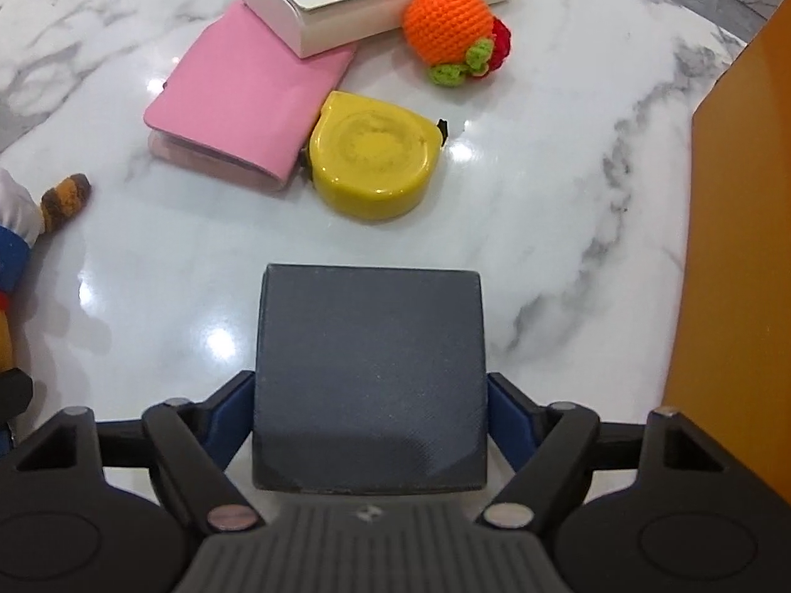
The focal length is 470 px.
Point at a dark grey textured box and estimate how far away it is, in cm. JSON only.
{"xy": [371, 368], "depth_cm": 12.1}
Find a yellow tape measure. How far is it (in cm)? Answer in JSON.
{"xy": [374, 160], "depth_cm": 17.9}
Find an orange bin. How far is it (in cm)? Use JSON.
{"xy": [769, 255], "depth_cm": 12.8}
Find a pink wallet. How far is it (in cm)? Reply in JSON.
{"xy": [248, 104], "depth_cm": 18.2}
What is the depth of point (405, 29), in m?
0.199
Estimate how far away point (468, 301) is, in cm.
12.9
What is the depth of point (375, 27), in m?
0.200
